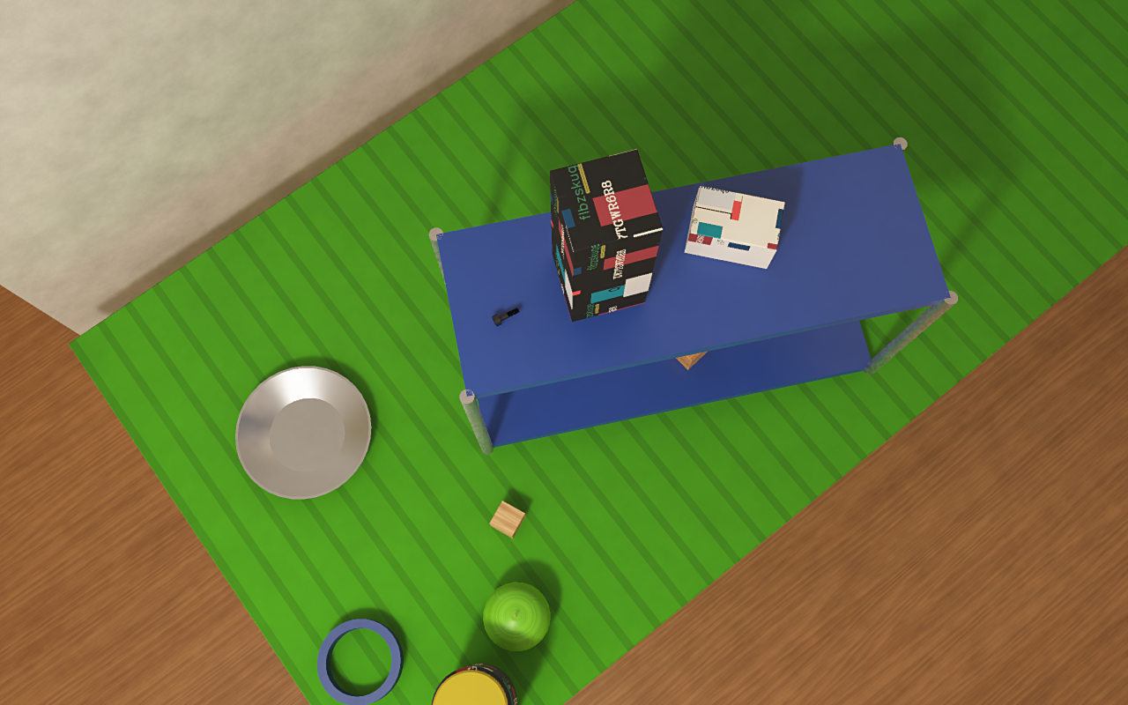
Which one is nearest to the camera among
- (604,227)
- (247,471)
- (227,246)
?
(604,227)

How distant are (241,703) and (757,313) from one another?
5.085ft

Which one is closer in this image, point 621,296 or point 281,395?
point 621,296

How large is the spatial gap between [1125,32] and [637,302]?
2.999ft

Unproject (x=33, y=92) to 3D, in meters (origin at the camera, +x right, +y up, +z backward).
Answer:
(-0.536, 0.263, -1.044)

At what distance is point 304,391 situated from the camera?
129.4 centimetres

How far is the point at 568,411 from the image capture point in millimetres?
1279

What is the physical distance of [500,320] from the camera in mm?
1020

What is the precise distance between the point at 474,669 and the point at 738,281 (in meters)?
0.488

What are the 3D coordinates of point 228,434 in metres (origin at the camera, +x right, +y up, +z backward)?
(-0.418, -0.103, -1.287)

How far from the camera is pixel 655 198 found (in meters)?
1.063

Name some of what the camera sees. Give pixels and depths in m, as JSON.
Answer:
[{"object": "block", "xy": [508, 519], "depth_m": 1.228}]

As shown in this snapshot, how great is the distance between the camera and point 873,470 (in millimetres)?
2219

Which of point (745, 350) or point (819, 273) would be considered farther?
point (745, 350)

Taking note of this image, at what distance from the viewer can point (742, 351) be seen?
4.264 ft

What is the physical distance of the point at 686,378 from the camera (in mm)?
1290

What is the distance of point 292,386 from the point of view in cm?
129.1

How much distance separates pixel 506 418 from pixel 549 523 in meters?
0.140
